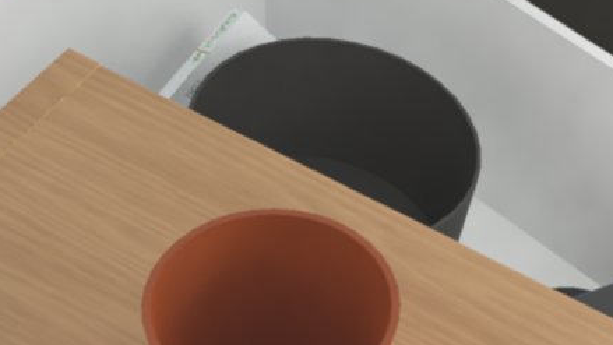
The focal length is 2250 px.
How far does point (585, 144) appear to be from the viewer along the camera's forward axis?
1604mm

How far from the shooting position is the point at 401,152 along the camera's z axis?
1.61m

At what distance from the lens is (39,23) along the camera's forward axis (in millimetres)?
1632

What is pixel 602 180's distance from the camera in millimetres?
1612

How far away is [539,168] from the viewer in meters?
1.66

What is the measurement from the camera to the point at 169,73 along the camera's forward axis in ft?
5.85

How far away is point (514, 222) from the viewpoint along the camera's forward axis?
5.662 feet

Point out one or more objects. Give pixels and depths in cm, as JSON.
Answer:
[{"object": "cup", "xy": [271, 334], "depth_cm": 84.4}]
